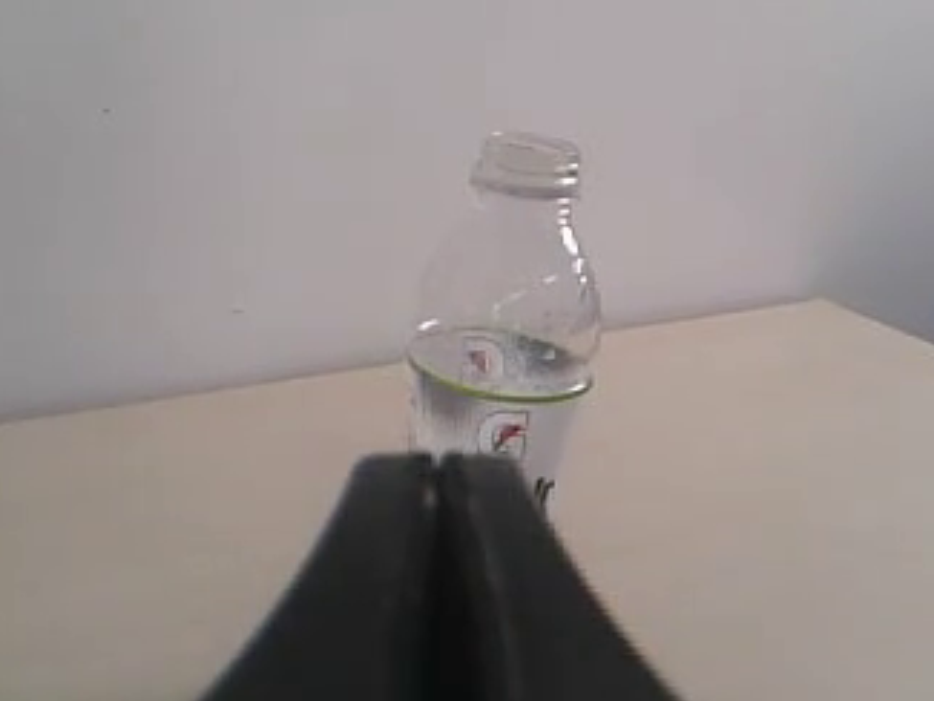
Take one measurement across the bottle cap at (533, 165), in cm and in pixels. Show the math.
Physical size: about 3.6 cm
Opposite edges: (478, 165), (579, 165)
Size in the image = 579 - 478 = 101 px
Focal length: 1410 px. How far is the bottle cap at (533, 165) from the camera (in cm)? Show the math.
Depth = focal length * physical size / size in the image = 1410 * 3.6 / 101 = 50.3 cm
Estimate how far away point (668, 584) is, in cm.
61.7
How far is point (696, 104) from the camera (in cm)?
95.0
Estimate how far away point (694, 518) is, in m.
0.685
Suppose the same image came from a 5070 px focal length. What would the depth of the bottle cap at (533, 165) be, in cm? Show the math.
Depth = focal length * physical size / size in the image = 5070 * 3.6 / 101 = 180.7 cm
